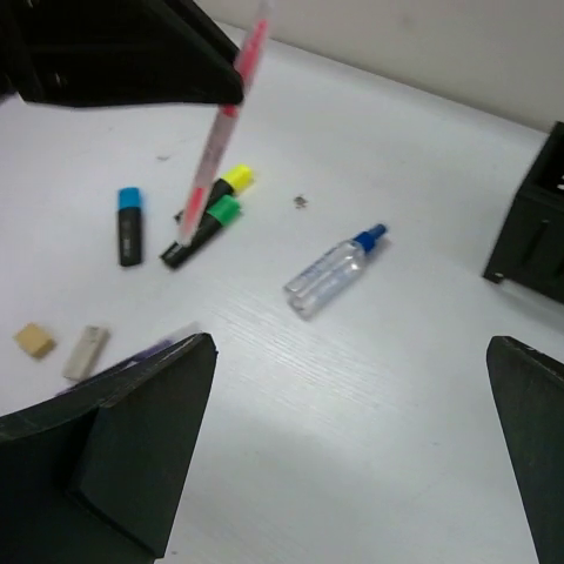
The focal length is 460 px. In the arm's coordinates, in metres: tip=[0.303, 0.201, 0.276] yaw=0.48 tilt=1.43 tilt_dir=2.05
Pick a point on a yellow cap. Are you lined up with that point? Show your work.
Yellow cap: at (239, 176)
Going straight down, the gripper lands at: (363, 489)
Gap right in the image: about -0.143 m
Gap up in the image: about 0.342 m
Image right, in the arm's axes = (cos(yaw), sin(yaw)) = (cos(0.48), sin(0.48)) = (0.887, 0.462)
Image up, in the arm's axes = (-sin(yaw), cos(yaw)) = (-0.462, 0.887)
Move = gap right * image right + gap up * image up = -0.143 * (0.887, 0.462) + 0.342 * (-0.462, 0.887) = (-0.285, 0.237) m
Goal = tip + move = (0.303, 0.201) + (-0.285, 0.237) = (0.018, 0.438) m
Length of the move = sqrt((-0.285)^2 + 0.237^2) = 0.371 m
Lined up (within 0.02 m)? 0.371 >= 0.02, so no
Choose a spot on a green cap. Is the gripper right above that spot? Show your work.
Green cap: at (226, 210)
Going straight down, the gripper lands at: (363, 489)
Gap right in the image: about -0.151 m
Gap up in the image: about 0.288 m
Image right, in the arm's axes = (cos(yaw), sin(yaw)) = (cos(0.48), sin(0.48)) = (0.887, 0.462)
Image up, in the arm's axes = (-sin(yaw), cos(yaw)) = (-0.462, 0.887)
Move = gap right * image right + gap up * image up = -0.151 * (0.887, 0.462) + 0.288 * (-0.462, 0.887) = (-0.267, 0.186) m
Goal = tip + move = (0.303, 0.201) + (-0.267, 0.186) = (0.036, 0.387) m
Length of the move = sqrt((-0.267)^2 + 0.186^2) = 0.325 m
Lined up (within 0.02 m)? 0.325 >= 0.02, so no
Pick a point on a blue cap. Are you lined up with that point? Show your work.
Blue cap: at (369, 237)
Going straight down, the gripper lands at: (363, 489)
Gap right in the image: about 0.010 m
Gap up in the image: about 0.240 m
Image right, in the arm's axes = (cos(yaw), sin(yaw)) = (cos(0.48), sin(0.48)) = (0.887, 0.462)
Image up, in the arm's axes = (-sin(yaw), cos(yaw)) = (-0.462, 0.887)
Move = gap right * image right + gap up * image up = 0.010 * (0.887, 0.462) + 0.240 * (-0.462, 0.887) = (-0.102, 0.217) m
Goal = tip + move = (0.303, 0.201) + (-0.102, 0.217) = (0.201, 0.418) m
Length of the move = sqrt((-0.102)^2 + 0.217^2) = 0.240 m
Lined up (within 0.02 m)? 0.240 >= 0.02, so no
